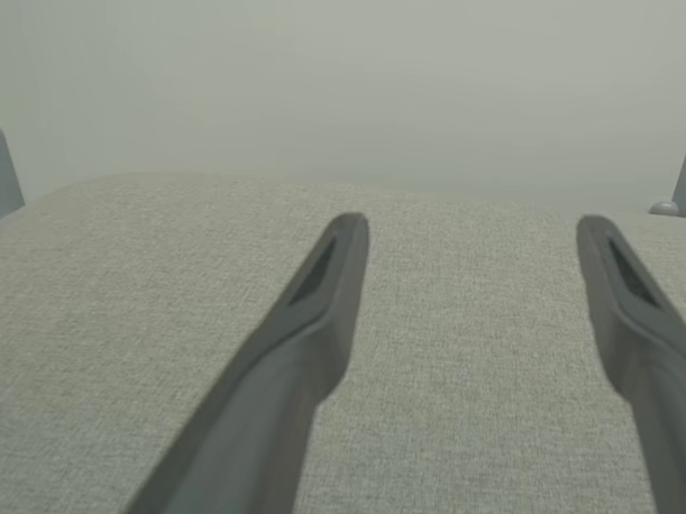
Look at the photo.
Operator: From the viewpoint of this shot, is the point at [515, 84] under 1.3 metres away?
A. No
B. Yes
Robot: B.
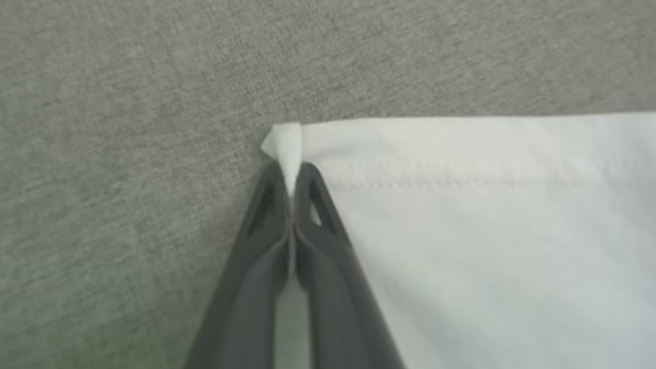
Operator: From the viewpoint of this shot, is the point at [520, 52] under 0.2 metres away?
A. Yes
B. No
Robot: A.
